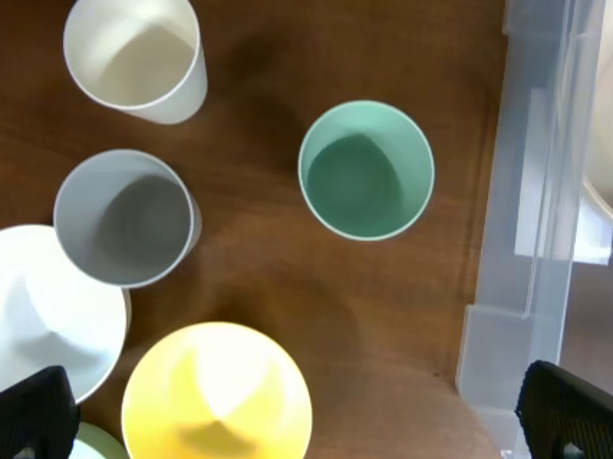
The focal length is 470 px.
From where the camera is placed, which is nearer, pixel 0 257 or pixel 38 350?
pixel 0 257

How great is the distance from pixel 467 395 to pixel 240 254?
19.1 cm

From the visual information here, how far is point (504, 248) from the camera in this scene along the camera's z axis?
344mm

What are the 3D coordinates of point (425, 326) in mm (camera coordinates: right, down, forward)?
(88, 71, 344)

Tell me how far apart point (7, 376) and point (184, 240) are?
5.95 inches

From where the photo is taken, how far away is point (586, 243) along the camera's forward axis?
343 millimetres

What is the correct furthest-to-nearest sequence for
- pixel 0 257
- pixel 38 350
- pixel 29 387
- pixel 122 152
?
pixel 38 350 > pixel 0 257 > pixel 122 152 > pixel 29 387

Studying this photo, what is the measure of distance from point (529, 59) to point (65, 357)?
1.264 ft

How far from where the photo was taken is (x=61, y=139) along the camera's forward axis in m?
0.339

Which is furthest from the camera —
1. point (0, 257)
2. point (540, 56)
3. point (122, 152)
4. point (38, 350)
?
point (38, 350)

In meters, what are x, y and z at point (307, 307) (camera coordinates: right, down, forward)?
(0.001, 0.057, 0.342)

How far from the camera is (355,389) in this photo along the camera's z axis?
34.2 cm

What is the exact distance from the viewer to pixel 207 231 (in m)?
0.341

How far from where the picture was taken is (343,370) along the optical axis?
1.123 feet

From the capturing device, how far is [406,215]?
0.895ft

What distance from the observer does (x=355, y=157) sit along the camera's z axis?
0.334 m

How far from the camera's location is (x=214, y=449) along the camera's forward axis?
0.333m

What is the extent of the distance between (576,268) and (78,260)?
0.339 m

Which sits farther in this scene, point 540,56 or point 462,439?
point 462,439

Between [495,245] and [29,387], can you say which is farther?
[495,245]

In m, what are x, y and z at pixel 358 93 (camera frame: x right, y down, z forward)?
(0.038, -0.101, 0.345)

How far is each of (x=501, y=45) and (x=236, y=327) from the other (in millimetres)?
282

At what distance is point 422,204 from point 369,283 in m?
0.099
